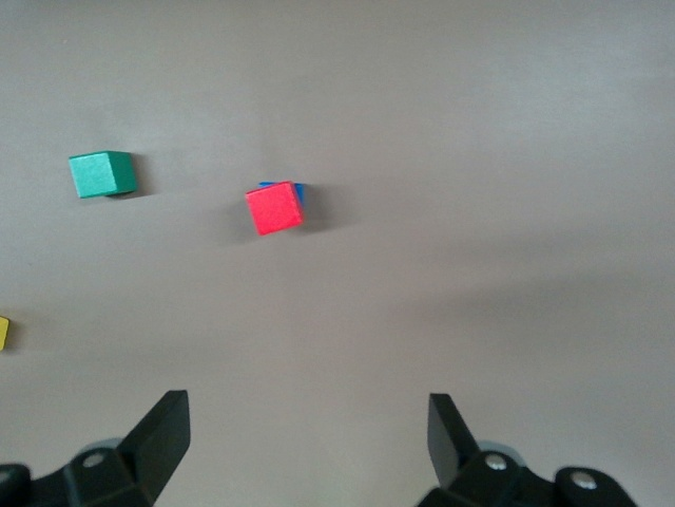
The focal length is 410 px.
forward TCP travel left to the red block at <275, 206> (mm) = 289
the red block at <275, 206> vertical displacement from gripper boresight, wrist camera (mm) = up: 79
sideways alignment to the red block at <275, 206> (mm) = left: 56
